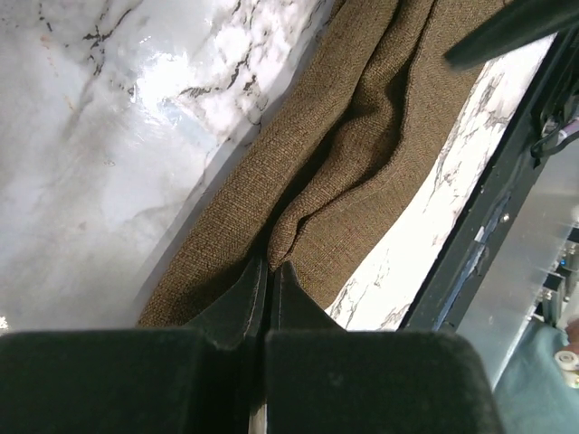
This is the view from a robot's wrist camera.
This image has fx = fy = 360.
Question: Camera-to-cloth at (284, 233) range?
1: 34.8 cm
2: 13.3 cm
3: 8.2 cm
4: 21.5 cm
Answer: 2

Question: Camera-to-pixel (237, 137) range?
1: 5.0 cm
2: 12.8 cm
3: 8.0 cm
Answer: 2

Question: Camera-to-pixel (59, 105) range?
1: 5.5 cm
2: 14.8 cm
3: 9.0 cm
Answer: 3

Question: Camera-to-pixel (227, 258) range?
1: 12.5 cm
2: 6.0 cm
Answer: 1

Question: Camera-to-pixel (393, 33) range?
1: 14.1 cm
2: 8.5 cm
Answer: 1

